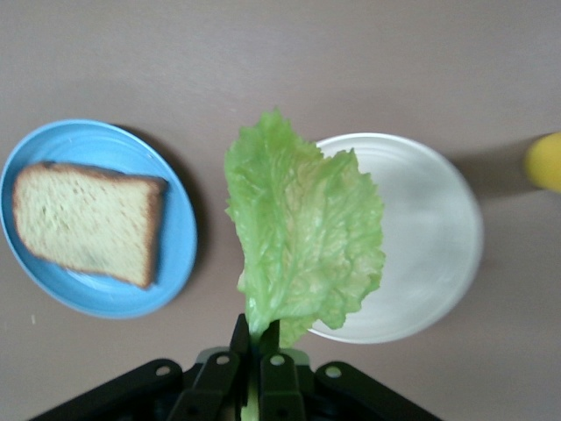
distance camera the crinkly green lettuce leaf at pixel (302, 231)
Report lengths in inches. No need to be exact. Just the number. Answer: 6
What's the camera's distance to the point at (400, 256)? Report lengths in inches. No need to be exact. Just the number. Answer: 13
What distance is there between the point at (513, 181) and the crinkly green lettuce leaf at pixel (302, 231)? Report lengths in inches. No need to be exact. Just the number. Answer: 10
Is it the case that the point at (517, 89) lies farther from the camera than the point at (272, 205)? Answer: Yes.
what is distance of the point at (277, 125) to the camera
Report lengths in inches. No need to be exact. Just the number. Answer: 6
